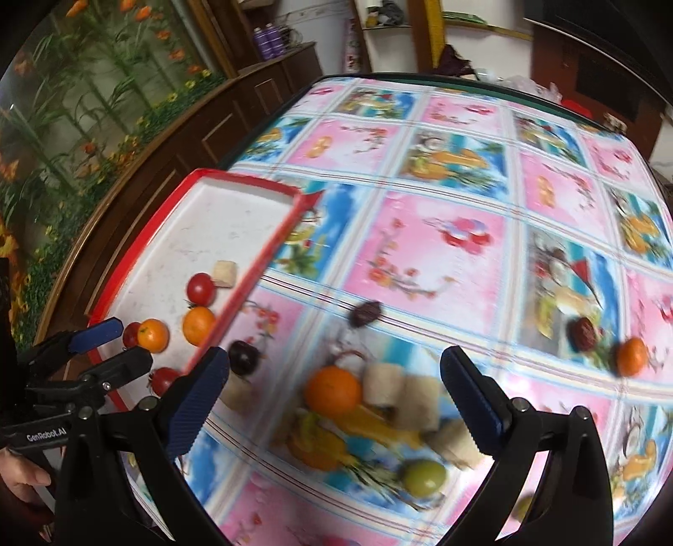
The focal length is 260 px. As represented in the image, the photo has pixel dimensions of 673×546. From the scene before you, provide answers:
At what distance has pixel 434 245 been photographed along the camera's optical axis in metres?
0.21

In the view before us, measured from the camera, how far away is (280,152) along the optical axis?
1.097 feet

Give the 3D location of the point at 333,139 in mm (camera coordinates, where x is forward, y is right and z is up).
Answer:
(329, -4, 188)

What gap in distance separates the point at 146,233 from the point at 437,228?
349mm

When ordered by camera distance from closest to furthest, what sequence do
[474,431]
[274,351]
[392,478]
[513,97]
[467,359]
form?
1. [474,431]
2. [467,359]
3. [392,478]
4. [274,351]
5. [513,97]

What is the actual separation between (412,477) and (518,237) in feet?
0.70

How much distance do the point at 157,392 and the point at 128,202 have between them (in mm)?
859

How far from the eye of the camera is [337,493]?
0.13 meters

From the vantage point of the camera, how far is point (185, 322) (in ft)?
0.63

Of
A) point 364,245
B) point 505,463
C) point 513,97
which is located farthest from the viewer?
point 513,97

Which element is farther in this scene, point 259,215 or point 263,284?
point 259,215

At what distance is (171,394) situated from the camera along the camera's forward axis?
0.218ft

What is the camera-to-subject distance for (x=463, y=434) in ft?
0.37

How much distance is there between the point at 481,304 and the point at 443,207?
0.10 meters

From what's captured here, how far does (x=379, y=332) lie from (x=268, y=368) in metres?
0.09

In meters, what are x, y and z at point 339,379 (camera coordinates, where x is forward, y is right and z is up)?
(0.151, 0.002, -0.066)

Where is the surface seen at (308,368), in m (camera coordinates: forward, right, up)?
(0.184, -0.021, -0.071)

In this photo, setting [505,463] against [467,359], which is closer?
[505,463]

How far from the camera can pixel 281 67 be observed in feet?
3.29

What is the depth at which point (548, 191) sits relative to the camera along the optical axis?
8.25 inches

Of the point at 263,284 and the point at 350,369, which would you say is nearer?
the point at 350,369

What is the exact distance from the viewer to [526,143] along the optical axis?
0.836 ft

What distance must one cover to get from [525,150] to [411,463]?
0.37 m
